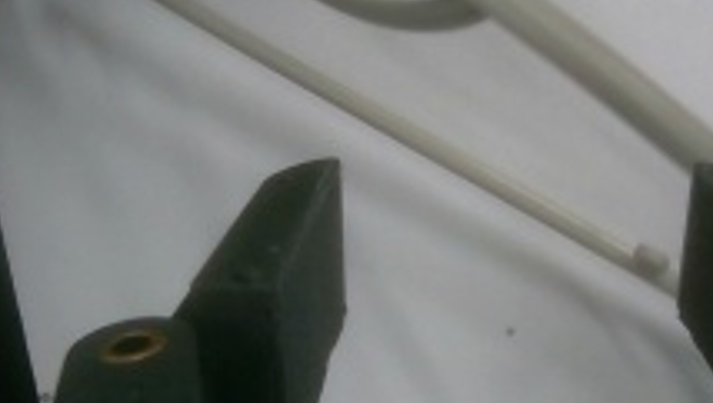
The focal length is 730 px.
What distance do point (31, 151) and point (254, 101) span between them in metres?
0.082

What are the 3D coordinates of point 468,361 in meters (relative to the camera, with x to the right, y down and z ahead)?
(0.034, 0.049, 0.221)

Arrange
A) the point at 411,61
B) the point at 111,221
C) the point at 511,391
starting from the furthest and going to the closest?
the point at 411,61
the point at 111,221
the point at 511,391

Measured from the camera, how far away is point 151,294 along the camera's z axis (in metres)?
0.244

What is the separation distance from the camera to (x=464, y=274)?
236 millimetres

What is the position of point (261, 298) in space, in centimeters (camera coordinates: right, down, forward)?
(-0.9, 0.9, 7.4)

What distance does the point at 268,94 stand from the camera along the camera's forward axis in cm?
28.5

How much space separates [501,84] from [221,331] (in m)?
0.221

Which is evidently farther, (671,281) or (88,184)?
(88,184)

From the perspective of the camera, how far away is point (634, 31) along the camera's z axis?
0.284 m

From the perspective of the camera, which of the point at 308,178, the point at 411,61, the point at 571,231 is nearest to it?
the point at 308,178

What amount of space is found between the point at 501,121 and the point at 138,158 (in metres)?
0.134

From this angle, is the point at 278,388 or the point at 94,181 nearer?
the point at 278,388

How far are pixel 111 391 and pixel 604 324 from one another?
0.185m

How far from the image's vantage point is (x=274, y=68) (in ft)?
0.958

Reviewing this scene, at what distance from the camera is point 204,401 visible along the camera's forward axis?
70mm

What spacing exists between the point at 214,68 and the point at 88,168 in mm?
61

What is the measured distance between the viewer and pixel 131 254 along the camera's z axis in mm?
253

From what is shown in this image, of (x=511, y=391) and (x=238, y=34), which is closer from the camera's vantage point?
(x=511, y=391)

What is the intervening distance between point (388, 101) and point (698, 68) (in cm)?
12.4

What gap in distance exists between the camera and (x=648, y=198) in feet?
0.797

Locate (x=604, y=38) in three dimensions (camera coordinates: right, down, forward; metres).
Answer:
(0.102, -0.067, 0.284)

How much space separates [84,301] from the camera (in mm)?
246
